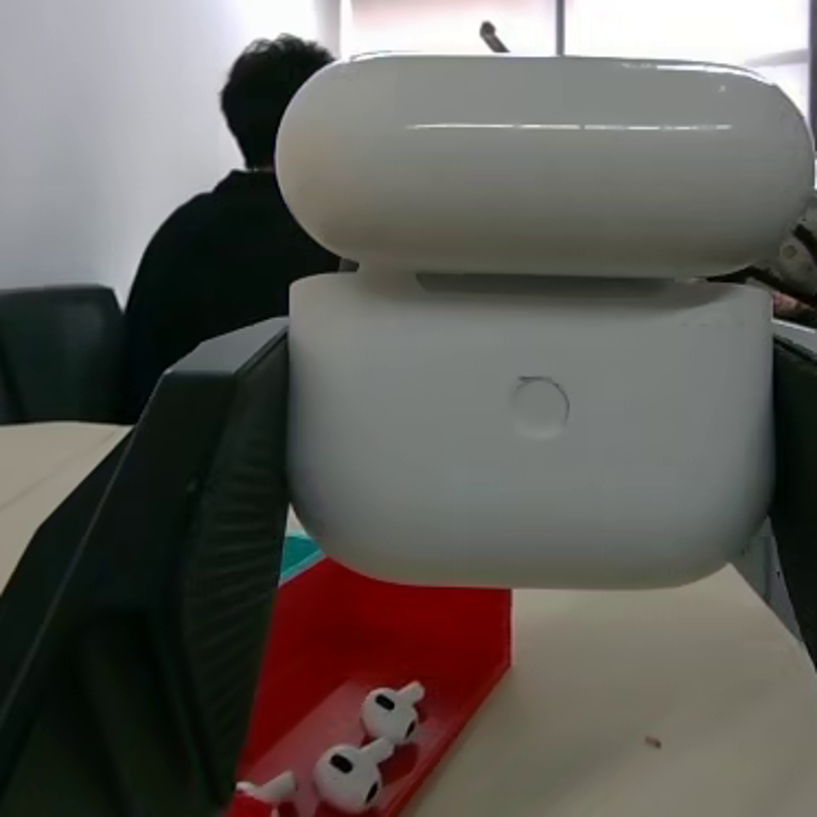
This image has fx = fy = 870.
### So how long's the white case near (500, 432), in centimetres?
I'd say 4.9 cm.

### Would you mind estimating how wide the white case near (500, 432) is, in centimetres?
3.1 cm, roughly.

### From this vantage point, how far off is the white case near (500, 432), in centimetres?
The white case near (500, 432) sits about 8.3 cm away.

